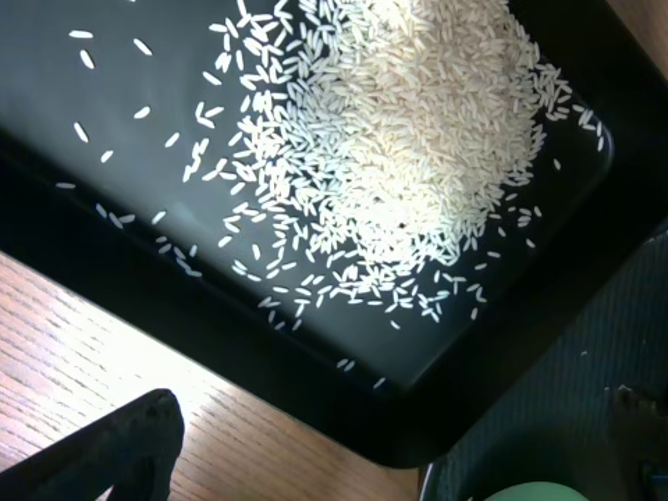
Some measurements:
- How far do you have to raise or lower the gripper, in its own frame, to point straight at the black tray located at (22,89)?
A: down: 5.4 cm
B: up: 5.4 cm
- B
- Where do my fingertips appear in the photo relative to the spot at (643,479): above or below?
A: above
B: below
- A
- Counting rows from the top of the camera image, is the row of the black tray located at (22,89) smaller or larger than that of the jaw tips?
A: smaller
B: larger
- A
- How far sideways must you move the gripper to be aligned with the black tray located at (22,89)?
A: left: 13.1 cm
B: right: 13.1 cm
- A
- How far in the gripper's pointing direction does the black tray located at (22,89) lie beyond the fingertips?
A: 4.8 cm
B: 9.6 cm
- B
